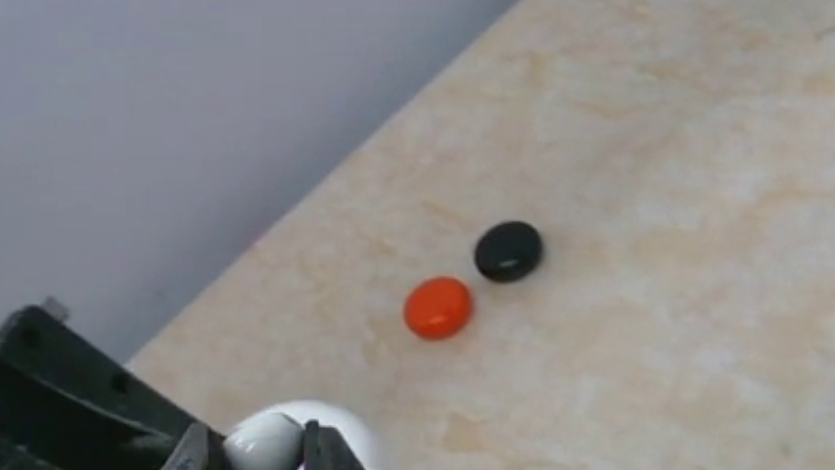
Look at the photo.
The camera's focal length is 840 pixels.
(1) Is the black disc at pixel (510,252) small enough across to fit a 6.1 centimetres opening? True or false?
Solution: True.
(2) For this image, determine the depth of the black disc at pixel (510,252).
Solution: Close to 57.7 centimetres.
